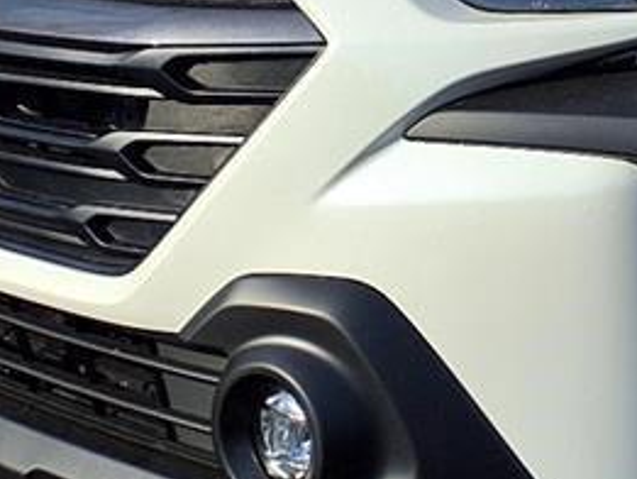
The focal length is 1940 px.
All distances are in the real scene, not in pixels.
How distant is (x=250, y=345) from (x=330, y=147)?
0.23 m

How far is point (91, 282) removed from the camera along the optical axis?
2.22m

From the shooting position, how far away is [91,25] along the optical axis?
2.17 metres

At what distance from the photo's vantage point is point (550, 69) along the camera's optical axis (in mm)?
1936

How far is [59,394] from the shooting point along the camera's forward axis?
238cm

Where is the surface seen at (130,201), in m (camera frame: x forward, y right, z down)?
(2.20, -0.21, -0.04)

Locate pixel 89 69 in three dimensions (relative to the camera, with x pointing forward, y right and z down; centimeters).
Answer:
(218, -26, -19)

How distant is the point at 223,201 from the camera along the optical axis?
2080mm

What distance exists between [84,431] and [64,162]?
0.32m

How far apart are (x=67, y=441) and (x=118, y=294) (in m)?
0.23

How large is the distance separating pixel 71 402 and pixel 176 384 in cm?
20

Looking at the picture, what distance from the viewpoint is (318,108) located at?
6.56 feet

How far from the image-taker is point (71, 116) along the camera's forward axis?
2.25 metres

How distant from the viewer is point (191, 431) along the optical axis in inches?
87.4

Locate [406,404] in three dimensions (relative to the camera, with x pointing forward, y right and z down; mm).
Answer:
(1984, 89, 167)

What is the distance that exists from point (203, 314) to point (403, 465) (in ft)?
0.92

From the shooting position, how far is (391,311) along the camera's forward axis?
6.52ft

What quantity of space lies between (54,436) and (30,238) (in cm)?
24
